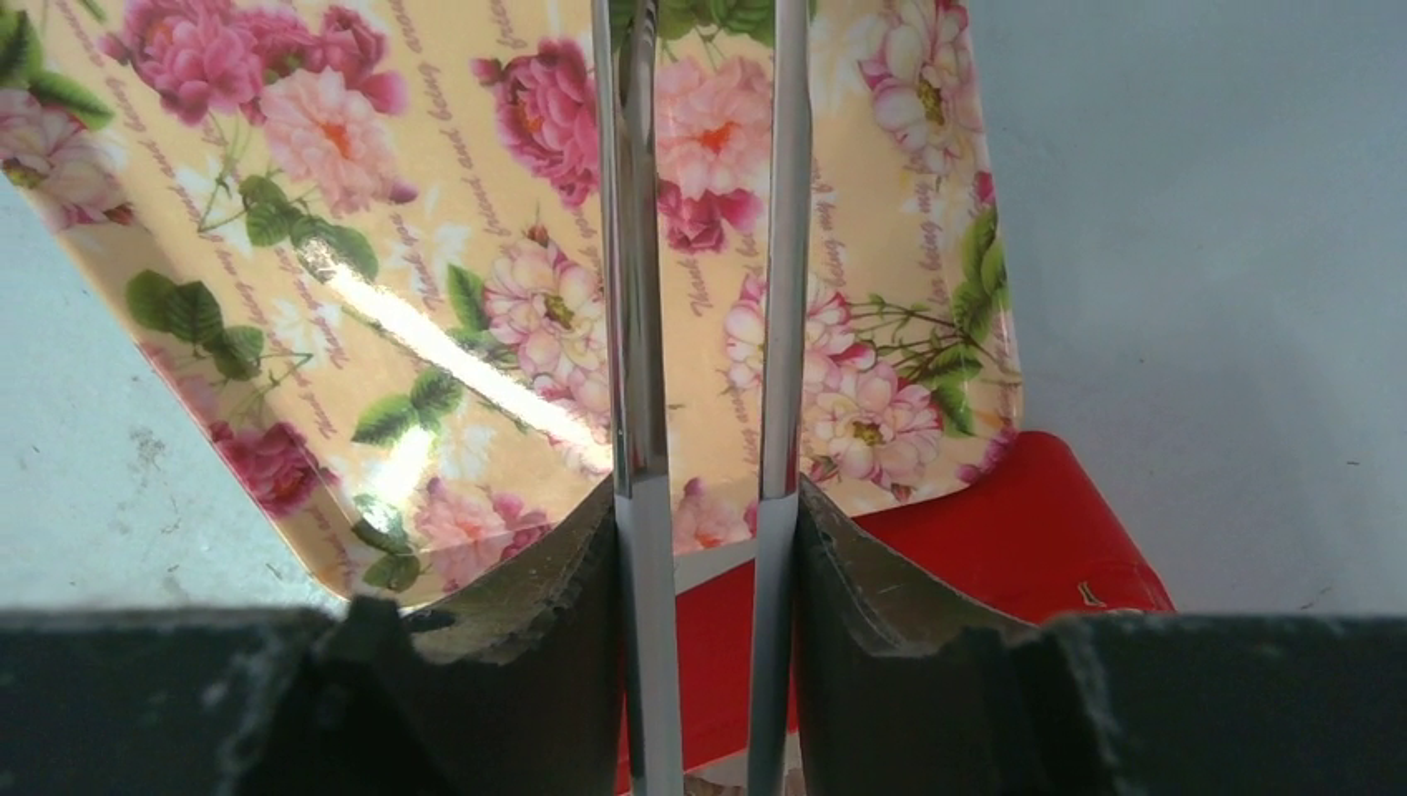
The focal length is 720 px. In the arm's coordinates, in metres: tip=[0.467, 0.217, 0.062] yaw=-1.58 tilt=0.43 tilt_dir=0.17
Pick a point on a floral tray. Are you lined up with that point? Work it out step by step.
Floral tray: at (306, 173)
Spot straight below the gripper: (722, 383)
Gap right in the picture ≈ -0.102 m
Gap up in the picture ≈ 0.056 m
Picture right, in the arm's axes = (cos(yaw), sin(yaw)) = (cos(-1.58), sin(-1.58)) = (-0.009, -1.000)
Picture up, in the arm's axes = (-sin(yaw), cos(yaw)) = (1.000, -0.009)
Move = gap right × picture right + gap up × picture up = -0.102 × (-0.009, -1.000) + 0.056 × (1.000, -0.009) = (0.057, 0.101) m
Goal = tip + move = (0.467, 0.217) + (0.057, 0.101) = (0.524, 0.318) m
Length of the move = √(0.057² + 0.101²) = 0.116 m
Lined up (within 0.02 m)? 0.116 ≥ 0.02, so no
